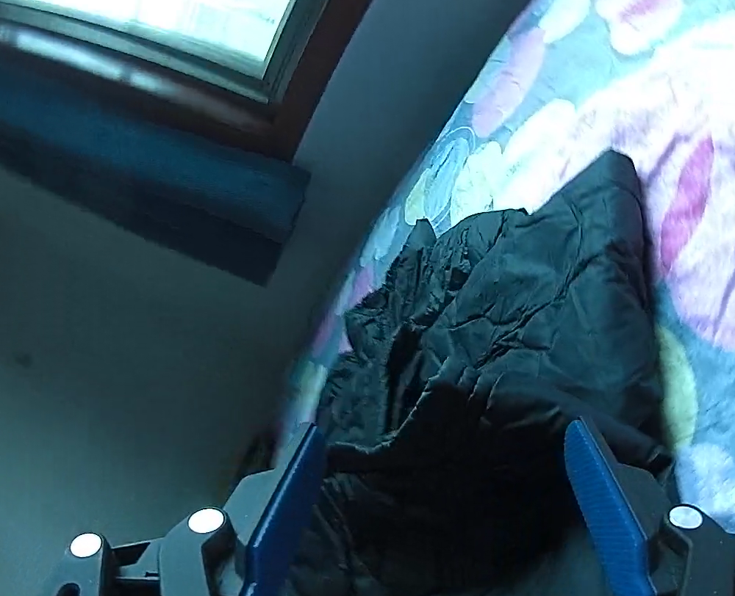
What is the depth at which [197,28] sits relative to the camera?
0.83 m

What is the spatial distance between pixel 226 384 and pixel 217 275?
0.39 meters

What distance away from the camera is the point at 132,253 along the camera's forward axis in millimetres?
1196

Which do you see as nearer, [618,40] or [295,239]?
[618,40]

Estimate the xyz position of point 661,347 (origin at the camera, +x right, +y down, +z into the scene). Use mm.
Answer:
(121, 20, 158)

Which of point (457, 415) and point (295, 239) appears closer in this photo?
point (457, 415)

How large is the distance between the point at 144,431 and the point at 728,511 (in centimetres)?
145.2

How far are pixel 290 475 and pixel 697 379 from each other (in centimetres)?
14.5

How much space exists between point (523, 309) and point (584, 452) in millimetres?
146

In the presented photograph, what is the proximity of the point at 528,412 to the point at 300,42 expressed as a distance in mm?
817

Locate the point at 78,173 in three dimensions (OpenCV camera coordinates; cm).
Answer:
(-63.0, -26.5, 79.3)

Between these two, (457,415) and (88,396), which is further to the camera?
(88,396)

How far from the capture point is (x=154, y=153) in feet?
2.67

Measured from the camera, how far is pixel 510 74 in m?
0.46

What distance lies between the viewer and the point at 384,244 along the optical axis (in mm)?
668

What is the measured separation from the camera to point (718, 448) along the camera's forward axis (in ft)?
0.36

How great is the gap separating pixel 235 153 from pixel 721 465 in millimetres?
924

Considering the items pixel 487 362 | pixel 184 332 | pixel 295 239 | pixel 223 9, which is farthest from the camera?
pixel 184 332

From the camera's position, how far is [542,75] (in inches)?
14.96

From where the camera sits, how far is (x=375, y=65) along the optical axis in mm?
720

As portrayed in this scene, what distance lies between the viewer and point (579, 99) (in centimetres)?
29.9

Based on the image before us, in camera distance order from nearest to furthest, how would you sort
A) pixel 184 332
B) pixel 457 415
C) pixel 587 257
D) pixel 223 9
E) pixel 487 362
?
pixel 457 415, pixel 587 257, pixel 487 362, pixel 223 9, pixel 184 332

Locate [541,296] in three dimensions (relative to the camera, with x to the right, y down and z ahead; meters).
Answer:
(0.090, -0.001, 0.223)
